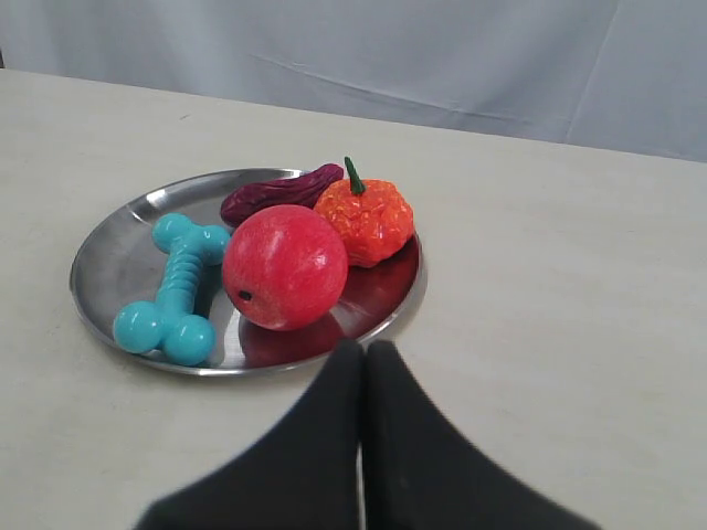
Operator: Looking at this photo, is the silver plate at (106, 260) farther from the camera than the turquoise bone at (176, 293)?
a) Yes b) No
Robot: a
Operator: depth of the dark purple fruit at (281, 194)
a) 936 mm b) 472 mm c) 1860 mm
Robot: b
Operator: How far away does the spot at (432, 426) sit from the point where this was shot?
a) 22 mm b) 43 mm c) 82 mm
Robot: c
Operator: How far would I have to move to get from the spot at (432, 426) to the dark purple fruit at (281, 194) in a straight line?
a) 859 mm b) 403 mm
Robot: b
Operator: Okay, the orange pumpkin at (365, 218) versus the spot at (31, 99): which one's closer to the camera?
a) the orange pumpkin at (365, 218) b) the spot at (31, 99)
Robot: a
